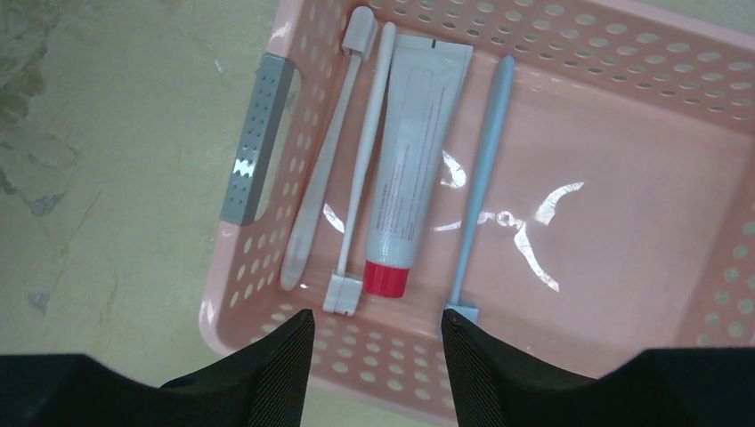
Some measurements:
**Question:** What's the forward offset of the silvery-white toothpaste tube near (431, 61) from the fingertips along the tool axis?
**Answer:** approx. 0.154m

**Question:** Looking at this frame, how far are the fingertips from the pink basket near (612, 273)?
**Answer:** approx. 0.189m

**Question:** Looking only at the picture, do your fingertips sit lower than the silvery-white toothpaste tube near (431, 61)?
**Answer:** yes

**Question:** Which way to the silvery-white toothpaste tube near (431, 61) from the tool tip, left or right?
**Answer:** right

